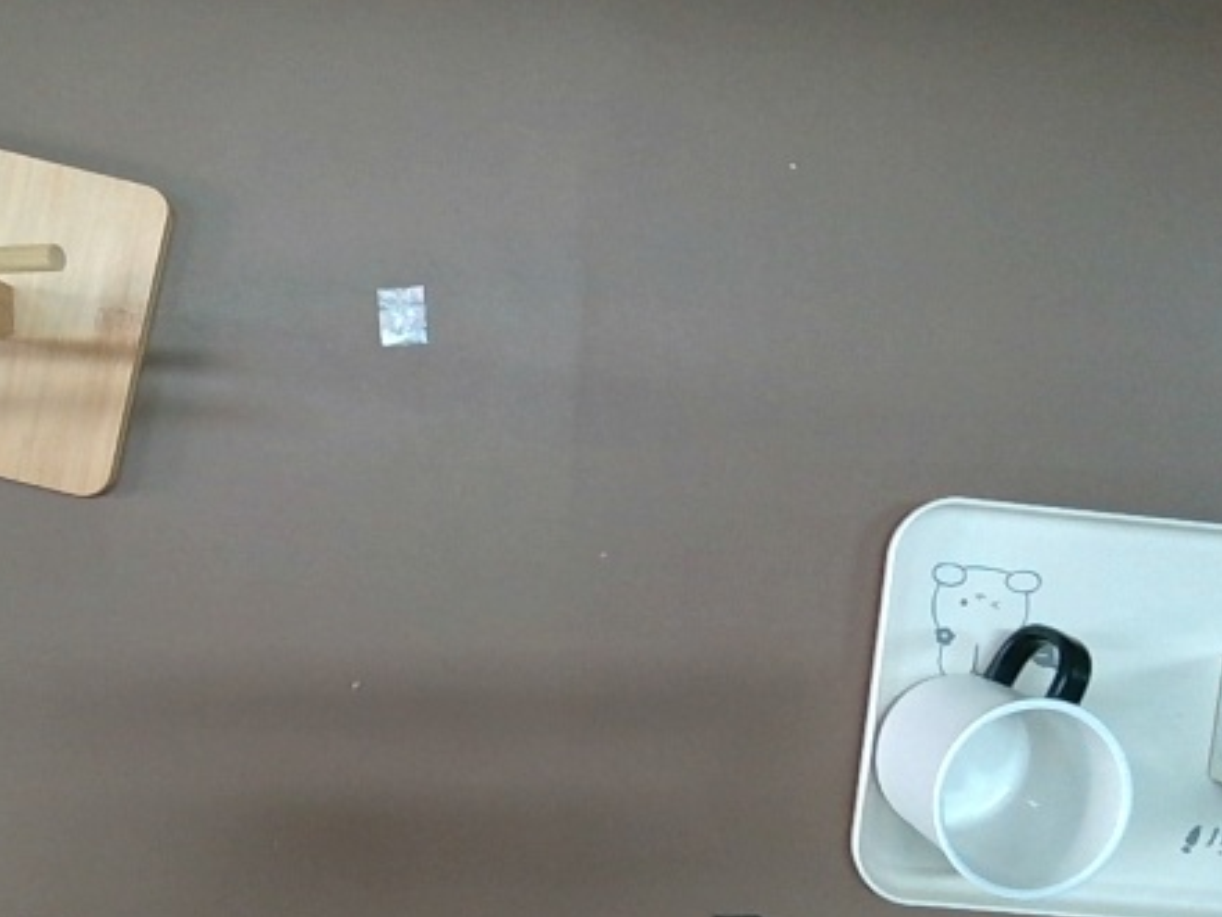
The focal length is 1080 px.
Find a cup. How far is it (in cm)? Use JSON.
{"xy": [1004, 777], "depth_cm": 58.2}
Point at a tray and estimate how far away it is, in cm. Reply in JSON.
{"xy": [1159, 597], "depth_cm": 57.7}
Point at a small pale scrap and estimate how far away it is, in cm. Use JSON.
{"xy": [400, 306], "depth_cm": 55.6}
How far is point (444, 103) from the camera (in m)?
0.550
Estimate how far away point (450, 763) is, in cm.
57.2
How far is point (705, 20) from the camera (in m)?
0.551
